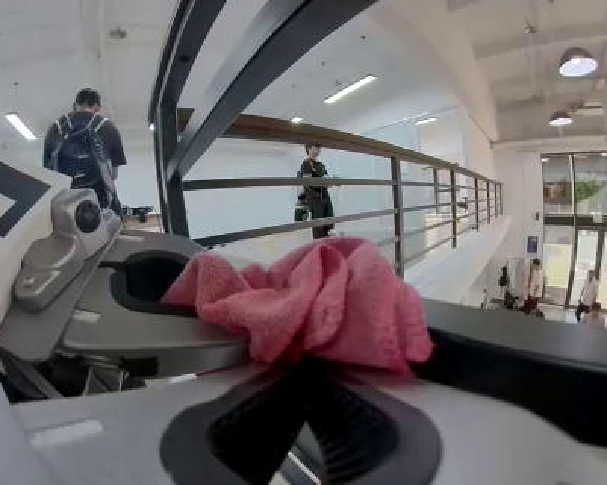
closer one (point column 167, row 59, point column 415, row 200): Point column 167, row 59.
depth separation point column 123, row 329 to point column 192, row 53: 0.20 m.
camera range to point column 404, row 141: 4.30 m.
